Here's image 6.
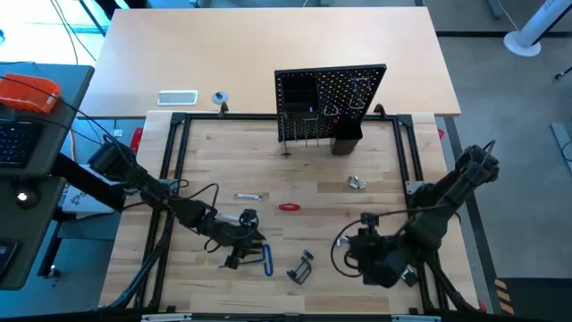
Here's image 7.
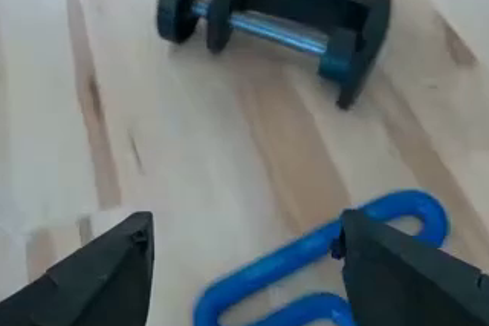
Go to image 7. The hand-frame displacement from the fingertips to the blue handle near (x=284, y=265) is 1.8 cm right, 4.8 cm down and 6.2 cm forward.
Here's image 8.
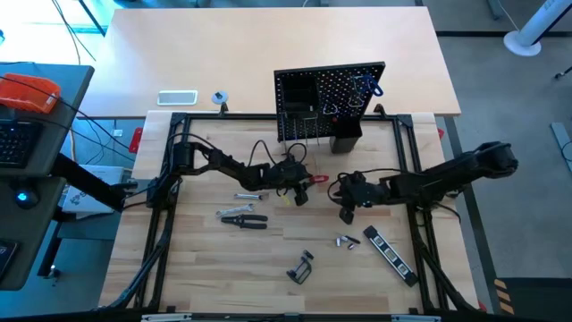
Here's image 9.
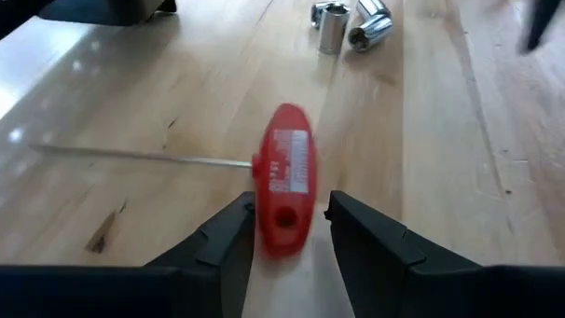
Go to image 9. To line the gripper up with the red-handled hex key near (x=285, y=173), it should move 0.3 cm left and 0.8 cm up.
